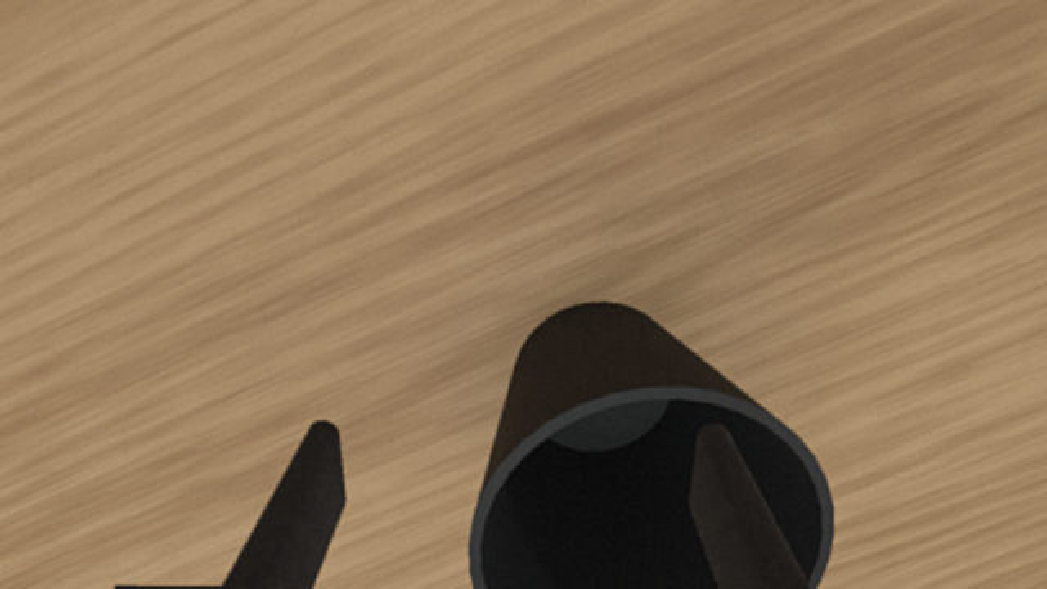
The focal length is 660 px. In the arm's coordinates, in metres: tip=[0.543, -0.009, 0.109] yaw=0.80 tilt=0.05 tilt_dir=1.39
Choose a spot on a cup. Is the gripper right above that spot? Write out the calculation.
Cup: pixel (625, 462)
Spot straight below the gripper: (506, 281)
Error right in the image: about 0.044 m
Error up in the image: about -0.067 m
Image right, in the arm's axes = (cos(yaw), sin(yaw)) = (cos(0.80), sin(0.80)) = (0.697, 0.717)
Image up, in the arm's axes = (-sin(yaw), cos(yaw)) = (-0.717, 0.697)
Move = error right * image right + error up * image up = 0.044 * (0.697, 0.717) + (-0.067) * (-0.717, 0.697) = (0.079, -0.015) m
New position = tip + move = (0.543, -0.009) + (0.079, -0.015) = (0.622, -0.024) m
Distance to move = sqrt(0.079^2 + (-0.015)^2) = 0.080 m
Lined up (within 0.02 m)? 0.080 >= 0.02, so no
